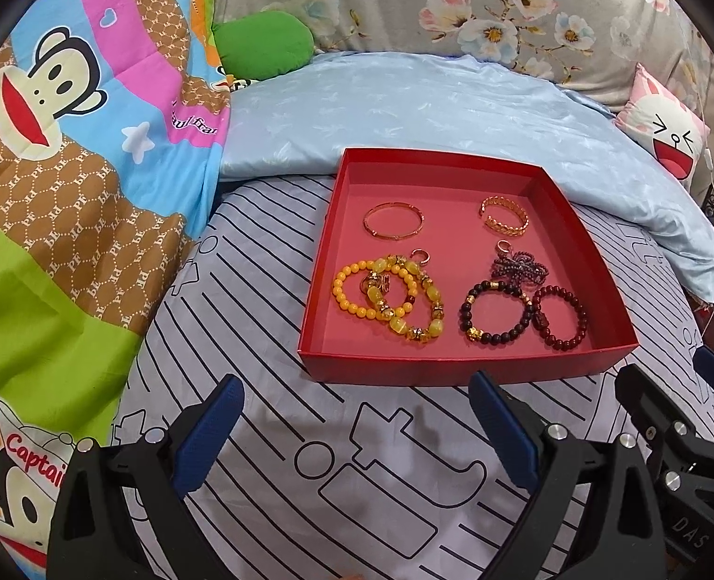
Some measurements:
| the point at (490,153) z distance from camera | 0.317 metres |
| z offset the point at (373,133) from the point at (176,300) | 0.105 metres |
| the point at (349,483) depth (from camera) | 0.147 metres |
